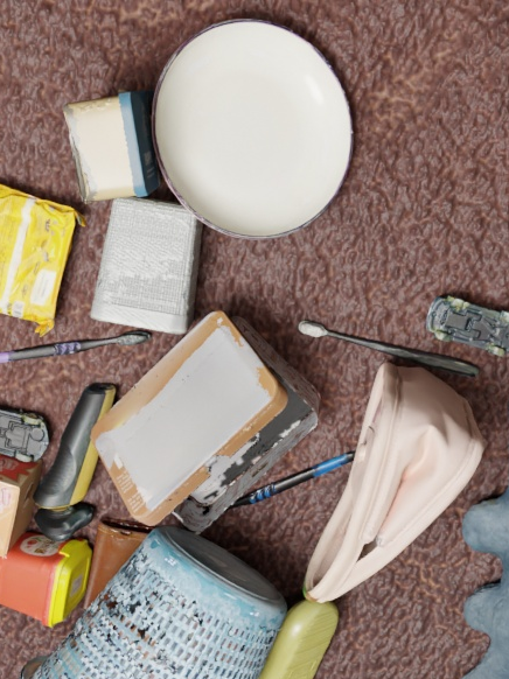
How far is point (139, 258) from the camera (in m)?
0.957
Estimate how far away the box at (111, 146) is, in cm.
93.0
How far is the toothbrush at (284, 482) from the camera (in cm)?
108.8
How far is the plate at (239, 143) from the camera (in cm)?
96.1
